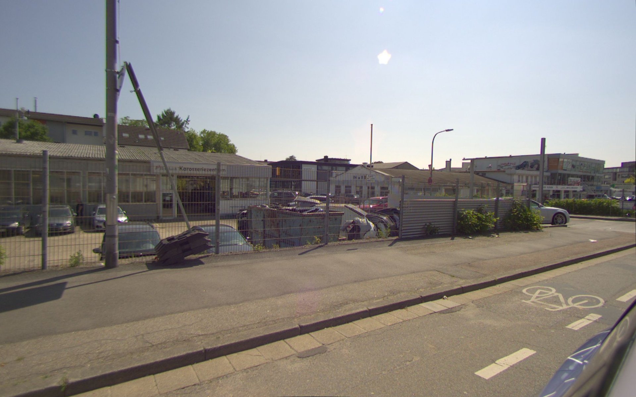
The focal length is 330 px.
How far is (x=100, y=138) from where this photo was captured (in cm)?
5772

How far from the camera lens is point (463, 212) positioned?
10.4 metres

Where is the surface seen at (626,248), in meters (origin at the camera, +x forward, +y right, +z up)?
(9.87, 9.39, -1.57)

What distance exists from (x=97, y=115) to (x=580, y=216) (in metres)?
71.8

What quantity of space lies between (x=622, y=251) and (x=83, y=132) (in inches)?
2694

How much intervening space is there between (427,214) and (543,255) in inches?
113

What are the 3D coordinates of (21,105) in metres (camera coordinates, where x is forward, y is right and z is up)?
(27.77, -24.71, 7.24)

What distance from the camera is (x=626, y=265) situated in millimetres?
7375

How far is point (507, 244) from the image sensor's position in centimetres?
891

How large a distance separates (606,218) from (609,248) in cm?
1779

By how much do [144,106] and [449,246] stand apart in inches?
283

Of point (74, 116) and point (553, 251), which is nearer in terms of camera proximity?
point (553, 251)

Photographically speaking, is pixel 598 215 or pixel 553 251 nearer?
pixel 553 251

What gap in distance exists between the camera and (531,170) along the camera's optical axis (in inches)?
2698

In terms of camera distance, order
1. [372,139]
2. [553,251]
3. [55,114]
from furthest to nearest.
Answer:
[55,114]
[372,139]
[553,251]

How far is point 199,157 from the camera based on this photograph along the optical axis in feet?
105

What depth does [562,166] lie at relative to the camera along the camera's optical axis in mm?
73332

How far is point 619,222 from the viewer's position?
20246mm

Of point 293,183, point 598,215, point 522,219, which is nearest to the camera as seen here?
point 293,183

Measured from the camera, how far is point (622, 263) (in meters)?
7.69

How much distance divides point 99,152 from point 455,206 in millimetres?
28175

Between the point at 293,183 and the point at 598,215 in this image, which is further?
the point at 598,215

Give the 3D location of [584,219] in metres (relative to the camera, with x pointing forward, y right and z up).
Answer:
(22.43, 18.46, -1.61)
